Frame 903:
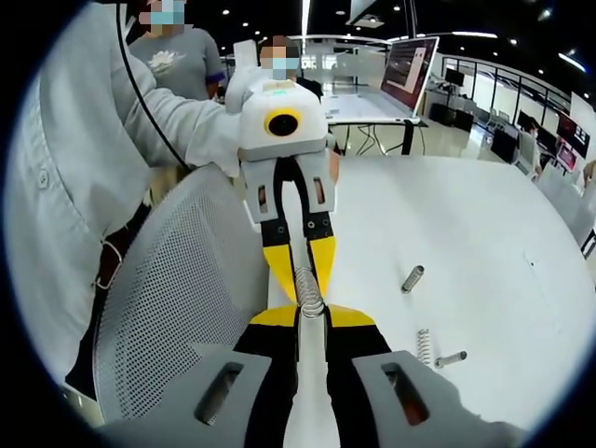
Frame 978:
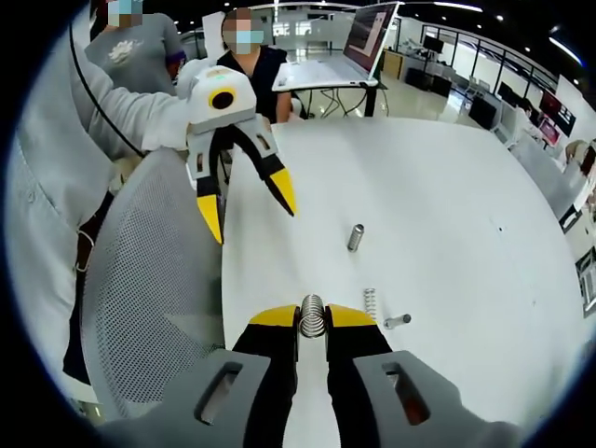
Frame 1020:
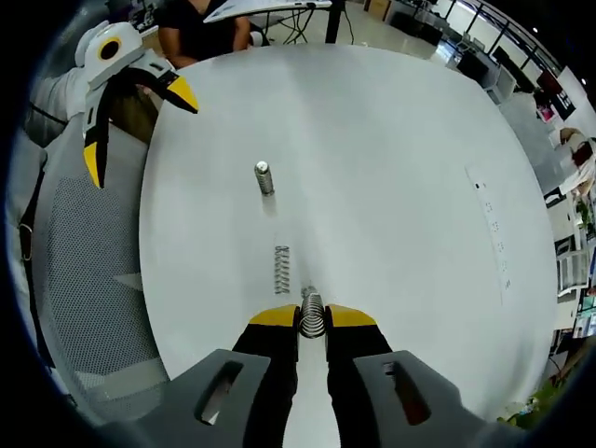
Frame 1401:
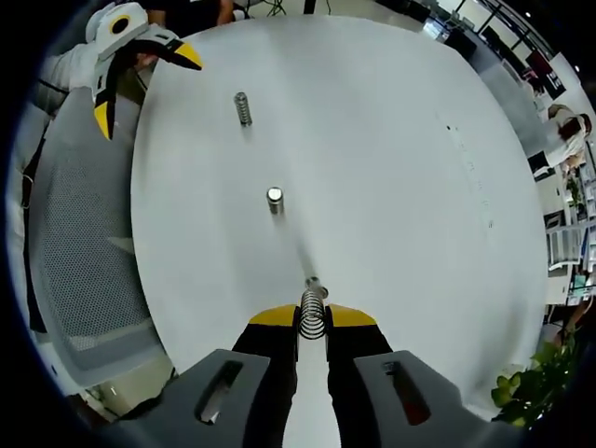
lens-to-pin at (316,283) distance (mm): 212
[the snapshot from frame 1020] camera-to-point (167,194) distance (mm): 227
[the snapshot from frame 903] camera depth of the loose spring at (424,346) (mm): 187
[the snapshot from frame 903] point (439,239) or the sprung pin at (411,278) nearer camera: sprung pin at (411,278)
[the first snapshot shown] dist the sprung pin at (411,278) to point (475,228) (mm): 263
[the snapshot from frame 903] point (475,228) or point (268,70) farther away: point (475,228)
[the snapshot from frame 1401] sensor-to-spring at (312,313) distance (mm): 116
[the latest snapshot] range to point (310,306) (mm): 123
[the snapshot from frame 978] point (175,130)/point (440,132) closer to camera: point (175,130)
